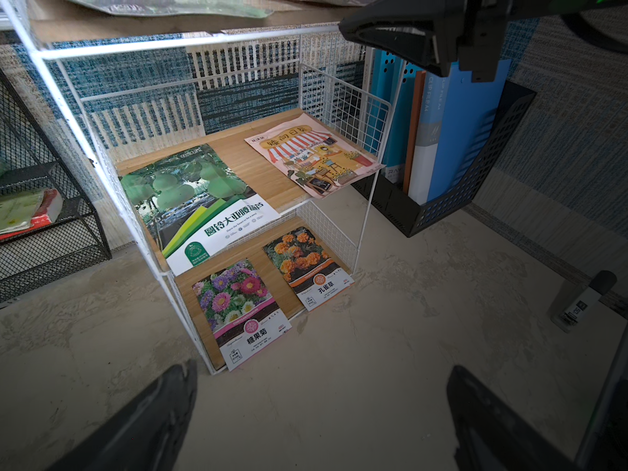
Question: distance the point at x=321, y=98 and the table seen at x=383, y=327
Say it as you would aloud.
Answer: Five hundred twenty-two millimetres

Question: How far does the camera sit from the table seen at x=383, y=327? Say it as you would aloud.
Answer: Four hundred eighty-one millimetres

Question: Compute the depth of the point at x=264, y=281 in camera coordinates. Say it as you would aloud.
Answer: Five hundred twelve millimetres

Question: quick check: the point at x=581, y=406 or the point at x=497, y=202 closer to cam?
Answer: The point at x=581, y=406

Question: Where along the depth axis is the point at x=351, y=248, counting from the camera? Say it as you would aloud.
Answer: Five hundred eighty-one millimetres

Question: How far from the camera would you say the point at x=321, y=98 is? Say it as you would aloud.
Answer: Six hundred fifty-seven millimetres

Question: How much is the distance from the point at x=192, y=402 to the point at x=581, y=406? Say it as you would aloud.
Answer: Five hundred ninety-five millimetres

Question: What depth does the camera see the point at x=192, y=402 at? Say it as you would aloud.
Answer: Ninety-six millimetres

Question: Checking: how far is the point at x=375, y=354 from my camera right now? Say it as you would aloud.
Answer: Four hundred forty-seven millimetres

